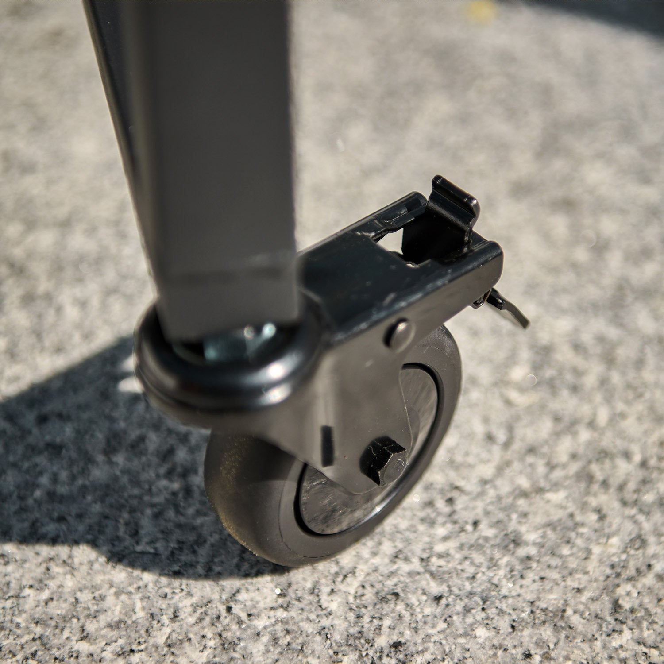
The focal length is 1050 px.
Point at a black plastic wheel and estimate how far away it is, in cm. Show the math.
Location: (306, 495)
Edges: (232, 534), (459, 385)
Size in the image = sqrt((459 - 232)^2 + (534 - 385)^2) = 272 px
True size: about 7.8 cm
Distance = focal length * true size / size in the image = 1050 * 7.8 / 272 = 30.1 cm
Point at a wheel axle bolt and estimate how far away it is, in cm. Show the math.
Location: (384, 461)
Edges: (373, 480), (395, 441)
Size in the image = sqrt((395 - 373)^2 + (480 - 441)^2) = 45 px
True size: about 1.3 cm
Distance = focal length * true size / size in the image = 1050 * 1.3 / 45 = 30.3 cm
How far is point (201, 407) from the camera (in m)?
0.241
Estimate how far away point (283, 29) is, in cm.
21.5
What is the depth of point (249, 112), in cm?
22.0
